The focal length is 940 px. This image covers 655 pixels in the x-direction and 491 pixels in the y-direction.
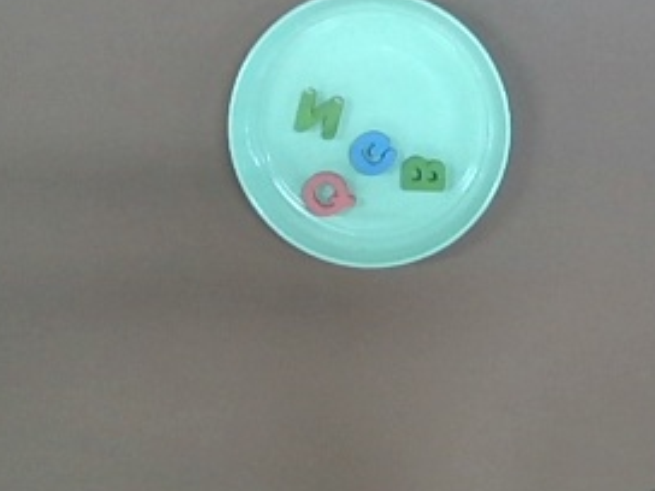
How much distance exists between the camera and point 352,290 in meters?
0.712

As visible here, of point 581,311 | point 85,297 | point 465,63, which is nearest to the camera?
point 465,63

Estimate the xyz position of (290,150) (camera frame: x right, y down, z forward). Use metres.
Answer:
(-0.026, -0.070, 0.685)

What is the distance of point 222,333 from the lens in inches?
28.93

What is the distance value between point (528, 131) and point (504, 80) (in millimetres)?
41

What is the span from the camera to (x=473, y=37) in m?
0.625

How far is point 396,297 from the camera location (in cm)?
70.9

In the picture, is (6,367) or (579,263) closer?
(579,263)

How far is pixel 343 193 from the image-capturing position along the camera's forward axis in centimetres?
68.7

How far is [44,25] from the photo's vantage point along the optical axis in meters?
0.690

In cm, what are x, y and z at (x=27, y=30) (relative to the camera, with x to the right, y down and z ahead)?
(-21.6, -15.7, 69.3)

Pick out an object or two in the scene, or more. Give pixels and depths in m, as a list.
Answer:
- green plate [384,49]: 0.657 m

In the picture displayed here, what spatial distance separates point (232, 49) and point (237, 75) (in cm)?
1.9

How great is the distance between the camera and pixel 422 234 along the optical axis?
2.229 feet

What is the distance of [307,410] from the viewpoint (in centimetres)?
74.3

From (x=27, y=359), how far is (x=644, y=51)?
0.523 m

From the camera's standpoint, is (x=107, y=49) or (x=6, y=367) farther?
(x=6, y=367)

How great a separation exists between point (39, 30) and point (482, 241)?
35.8 centimetres
